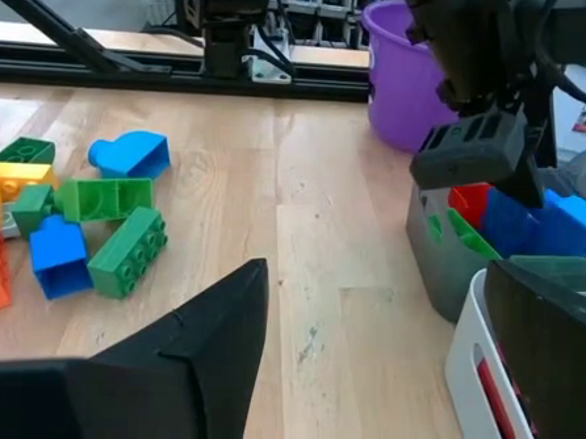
Question: To centre the blue brick at (58, 249), which direction would be counterproductive to pan, right or left?
[1] right
[2] left
Answer: [1]

Question: Which image direction, right or left, takes a centred tool away from the blue brick at (58, 249)?
[1] left
[2] right
Answer: [2]

